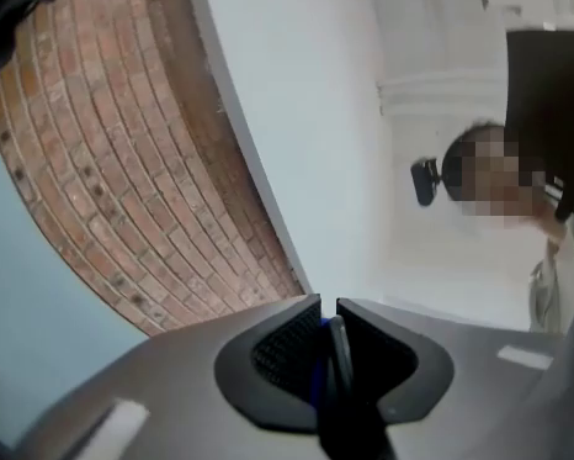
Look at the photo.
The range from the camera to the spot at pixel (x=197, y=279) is 71.5cm.
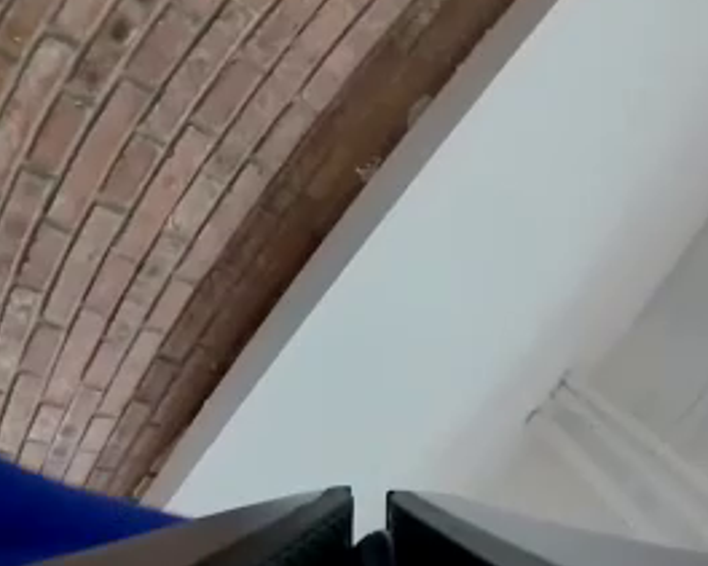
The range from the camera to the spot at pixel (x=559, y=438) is 159.7cm.
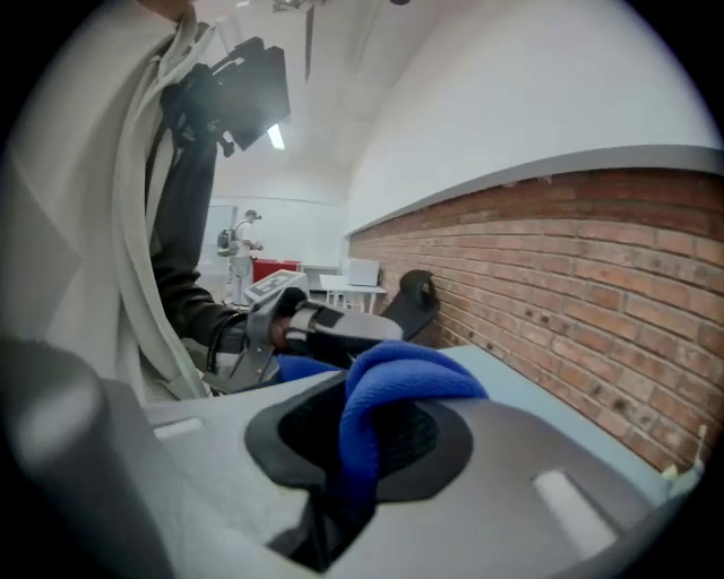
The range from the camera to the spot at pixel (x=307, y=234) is 358.8cm.
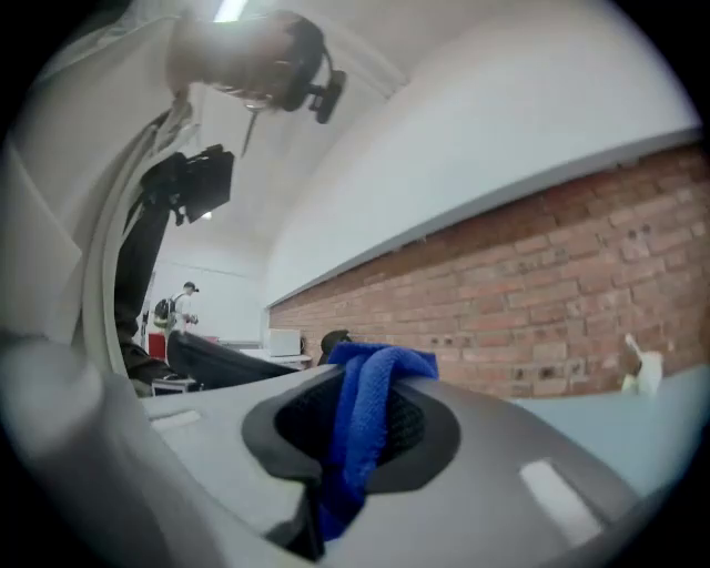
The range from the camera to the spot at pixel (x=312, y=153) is 175.6cm.
